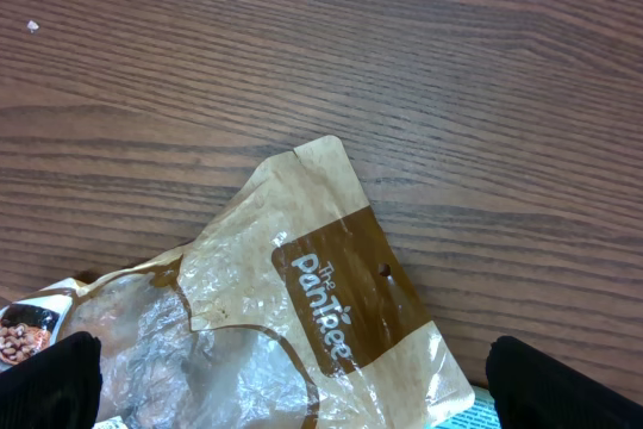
fingertips to the snack bag located at (266, 329), forward component along the gripper's axis only?
(A) 8.1cm (B) 2.2cm (C) 4.2cm (D) 1.1cm

A

Is the snack bag located at (266, 329) on the left or right of the gripper as seen in the photo?
(A) left (B) right

A

